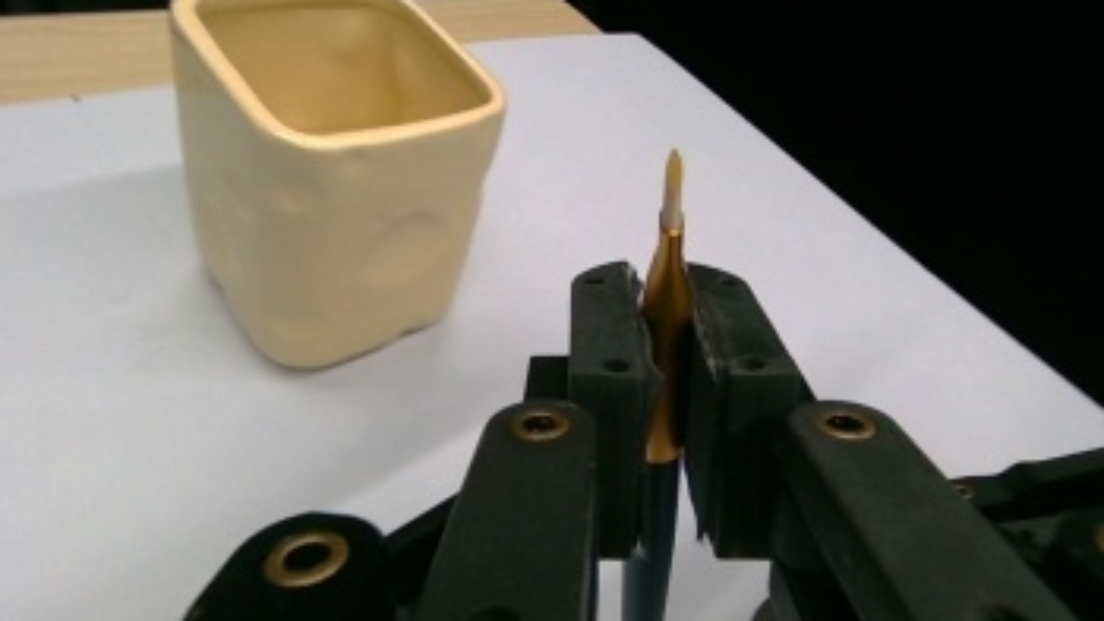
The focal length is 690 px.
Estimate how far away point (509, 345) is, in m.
0.301
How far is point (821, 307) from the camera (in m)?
0.401
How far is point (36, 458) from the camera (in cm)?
20.7
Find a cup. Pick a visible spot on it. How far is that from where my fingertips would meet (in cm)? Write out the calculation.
Where the fingertips would meet: at (674, 363), depth ≈ 11.2 cm
Cup: at (339, 108), depth ≈ 26.3 cm
Forward = object depth - fingertip depth = 26.3 - 11.2 = 15.1 cm
Right of the fingertips ≈ -11.5 cm
Down from the fingertips ≈ -9.0 cm
Distance = √(forward² + right² + down²) = √(15.1² + (-11.5)² + (-9.0)²) = 21.0 cm
